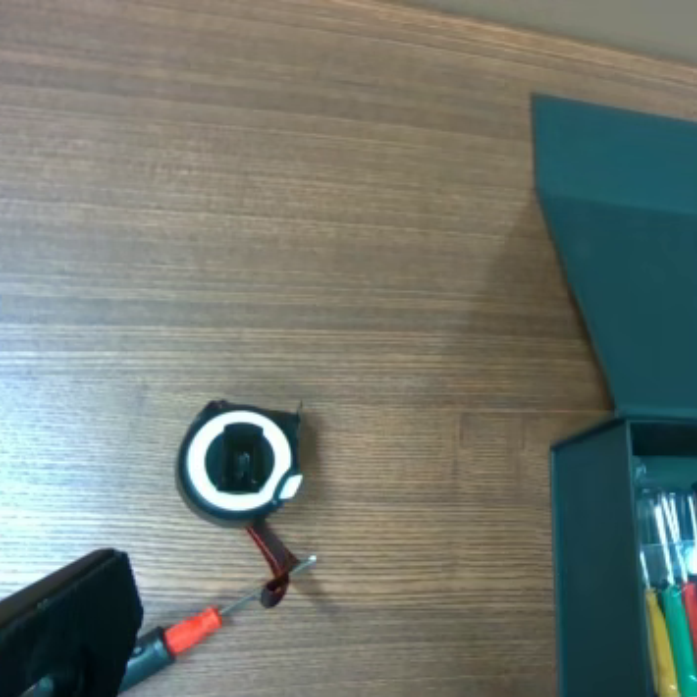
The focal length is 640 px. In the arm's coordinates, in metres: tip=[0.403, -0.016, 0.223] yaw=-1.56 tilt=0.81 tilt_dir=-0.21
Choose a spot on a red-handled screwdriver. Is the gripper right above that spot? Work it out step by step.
Red-handled screwdriver: pixel (160, 646)
Where the gripper would land: (335, 573)
Offset right in the picture ≈ -0.075 m
Offset up in the picture ≈ -0.031 m
Picture right, in the arm's axes = (cos(yaw), sin(yaw)) = (cos(-1.56), sin(-1.56)) = (0.011, -1.000)
Picture up, in the arm's axes = (-sin(yaw), cos(yaw)) = (1.000, 0.011)
Move = offset right * picture right + offset up * picture up = -0.075 * (0.011, -1.000) + (-0.031) * (1.000, 0.011) = (-0.032, 0.075) m
New position = tip + move = (0.403, -0.016) + (-0.032, 0.075) = (0.371, 0.059) m
Distance to move = sqrt((-0.032)^2 + 0.075^2) = 0.082 m
Lined up (within 0.02 m)? 0.082 >= 0.02, so no
